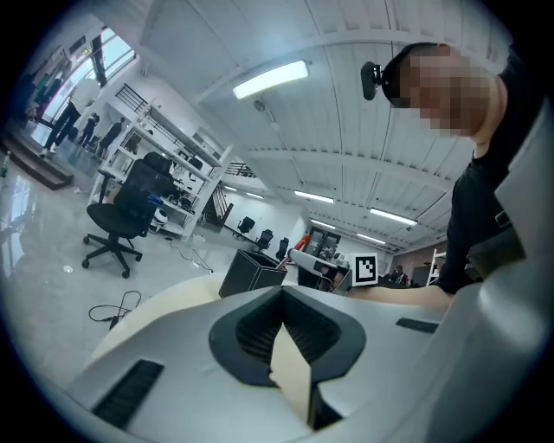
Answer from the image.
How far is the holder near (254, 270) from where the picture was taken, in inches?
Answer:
9.0
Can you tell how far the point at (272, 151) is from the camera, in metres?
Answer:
2.991
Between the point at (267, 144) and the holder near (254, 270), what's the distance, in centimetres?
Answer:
329.3
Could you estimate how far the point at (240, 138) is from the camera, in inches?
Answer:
119.2
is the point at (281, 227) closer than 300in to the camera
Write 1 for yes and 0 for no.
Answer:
1
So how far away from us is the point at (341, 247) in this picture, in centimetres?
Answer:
560.2
